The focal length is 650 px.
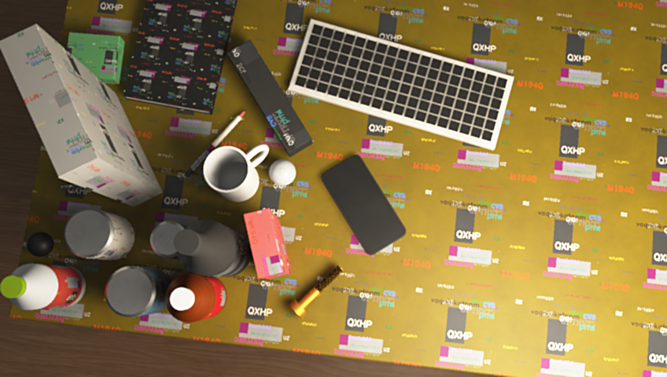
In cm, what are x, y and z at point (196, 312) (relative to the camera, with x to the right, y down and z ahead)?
(-19.3, 17.5, 91.6)

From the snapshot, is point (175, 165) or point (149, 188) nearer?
point (149, 188)

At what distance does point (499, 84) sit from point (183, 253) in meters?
0.611

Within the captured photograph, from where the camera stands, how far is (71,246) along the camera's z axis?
37.58 inches

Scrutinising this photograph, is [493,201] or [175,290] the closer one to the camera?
[175,290]

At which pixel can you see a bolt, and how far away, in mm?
(314,294), 1030 mm

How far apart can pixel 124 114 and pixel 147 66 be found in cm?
8.9

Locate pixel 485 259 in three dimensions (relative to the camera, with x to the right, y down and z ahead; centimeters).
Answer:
(24.8, 11.6, 106.1)

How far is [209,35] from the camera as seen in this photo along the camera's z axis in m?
1.098

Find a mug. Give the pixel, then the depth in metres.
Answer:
(234, 171), 1.078 metres

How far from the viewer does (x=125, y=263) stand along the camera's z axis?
1.060 metres

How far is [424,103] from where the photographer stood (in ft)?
3.549

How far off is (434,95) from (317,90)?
0.196m

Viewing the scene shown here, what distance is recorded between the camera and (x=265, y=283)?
105.6 centimetres

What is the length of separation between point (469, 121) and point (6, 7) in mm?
1573

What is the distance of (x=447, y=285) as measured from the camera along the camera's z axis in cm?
105.5

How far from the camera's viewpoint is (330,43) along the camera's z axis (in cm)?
110.0

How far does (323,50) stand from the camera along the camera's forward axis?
1.095 meters

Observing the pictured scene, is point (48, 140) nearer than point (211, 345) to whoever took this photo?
Yes

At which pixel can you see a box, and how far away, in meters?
(98, 54), 1.083 meters
